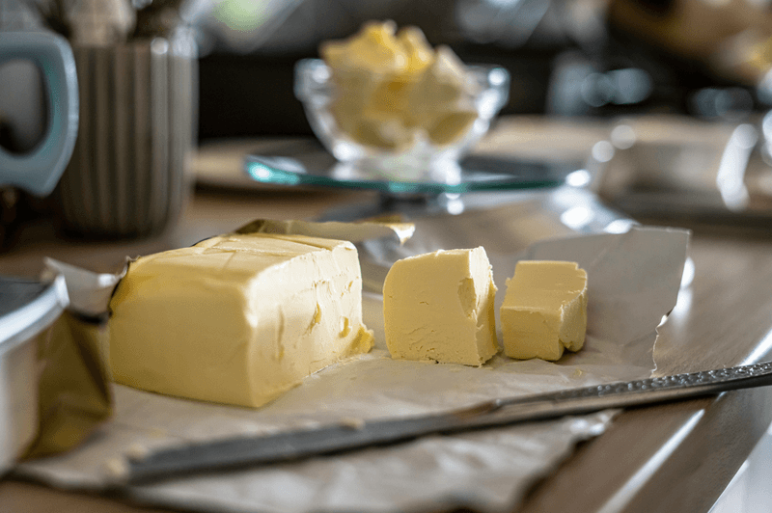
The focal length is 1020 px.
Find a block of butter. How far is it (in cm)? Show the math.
Location: (236, 316)
Endpoints: (111, 339), (360, 295)
Size in the image = √((360 − 111)² + (339 − 295)²) = 253 px
Actual size ≈ 8.8 cm
Depth = focal length × actual size ÷ size in the image = 1020 × 8.8 ÷ 253 = 35.5 cm
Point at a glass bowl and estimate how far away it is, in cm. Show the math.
Location: (399, 117)
Endpoints: (306, 115), (491, 119)
Size in the image = √((491 − 306)² + (119 − 115)²) = 185 px
Actual size ≈ 9.8 cm
Depth = focal length × actual size ÷ size in the image = 1020 × 9.8 ÷ 185 = 54.0 cm
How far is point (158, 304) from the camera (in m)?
0.355
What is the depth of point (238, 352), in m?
0.347
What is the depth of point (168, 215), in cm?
52.3
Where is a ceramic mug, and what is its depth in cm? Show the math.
Location: (129, 139)
Endpoints: (108, 237), (152, 39)
Size in the image = √((152 − 108)² + (237 − 39)²) = 203 px
Actual size ≈ 9.9 cm
Depth = focal length × actual size ÷ size in the image = 1020 × 9.9 ÷ 203 = 49.7 cm
